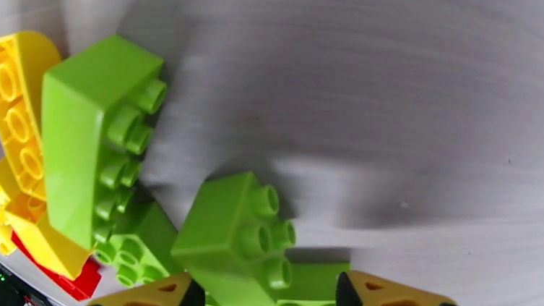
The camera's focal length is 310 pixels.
1. Cropping slivers off the image's upper edge, which object is lost sooner, the smaller lime brick at x=232, y=241 or the green brick at x=100, y=95?
(A) the smaller lime brick
(B) the green brick
(B) the green brick
2. If a cloth were dragged sideways across the view toward the left, which would be the final one it met, the green brick at x=100, y=95 or the smaller lime brick at x=232, y=241?
(A) the green brick
(B) the smaller lime brick
(A) the green brick
3. To shift a zoomed-in viewing window from the smaller lime brick at x=232, y=241 over to the green brick at x=100, y=95, would the window move left or right?
(A) left
(B) right
(A) left
